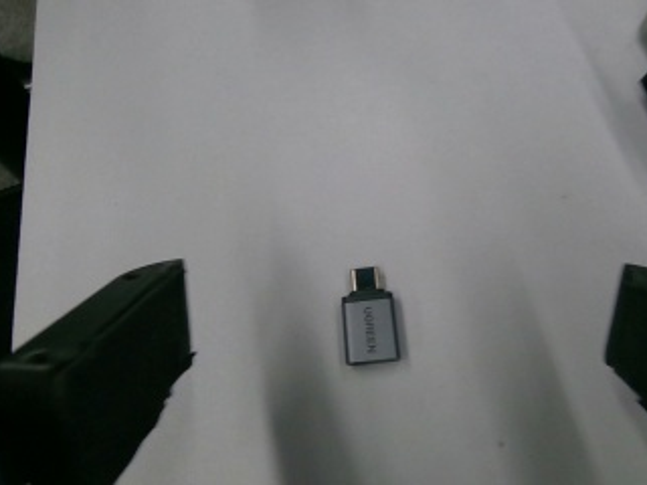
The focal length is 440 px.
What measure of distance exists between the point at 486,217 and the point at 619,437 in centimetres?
6.6

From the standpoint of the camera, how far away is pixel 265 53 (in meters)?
0.17

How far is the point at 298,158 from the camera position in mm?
147

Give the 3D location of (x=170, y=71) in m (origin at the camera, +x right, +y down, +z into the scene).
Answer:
(-0.058, -0.065, 0.171)

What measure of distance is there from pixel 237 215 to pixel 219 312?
0.103ft

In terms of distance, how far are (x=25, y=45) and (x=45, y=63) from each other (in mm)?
1349

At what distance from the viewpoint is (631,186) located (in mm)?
125

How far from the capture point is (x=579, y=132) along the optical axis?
0.442 ft

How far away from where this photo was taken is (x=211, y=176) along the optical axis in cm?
15.0

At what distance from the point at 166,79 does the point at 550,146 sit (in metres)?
0.14

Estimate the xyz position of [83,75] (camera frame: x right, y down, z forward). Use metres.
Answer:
(-0.093, -0.065, 0.177)

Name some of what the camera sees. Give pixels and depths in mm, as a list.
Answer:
- small silver USB adapter [366,326]: 117 mm

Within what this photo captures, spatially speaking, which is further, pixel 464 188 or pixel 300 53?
pixel 300 53

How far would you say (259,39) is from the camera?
0.557ft

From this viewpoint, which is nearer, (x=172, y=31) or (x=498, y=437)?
(x=498, y=437)

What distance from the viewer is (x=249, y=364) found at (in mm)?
125

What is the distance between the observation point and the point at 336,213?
138 mm

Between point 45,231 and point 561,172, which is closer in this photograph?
point 561,172
